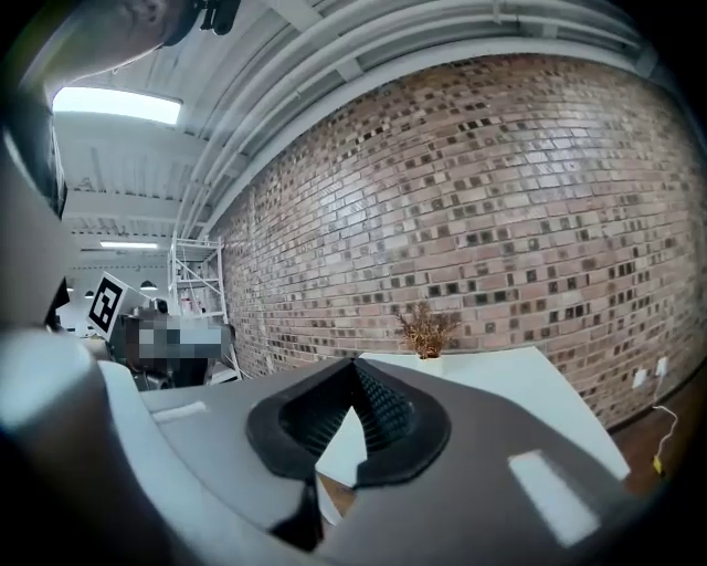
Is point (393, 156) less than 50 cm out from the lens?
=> Nope.
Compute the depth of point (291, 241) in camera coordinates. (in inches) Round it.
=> 44 in.
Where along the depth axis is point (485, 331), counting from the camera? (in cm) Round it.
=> 56 cm.
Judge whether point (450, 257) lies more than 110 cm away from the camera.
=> Nope.
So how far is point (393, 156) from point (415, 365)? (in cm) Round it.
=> 99 cm.
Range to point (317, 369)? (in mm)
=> 92 mm.
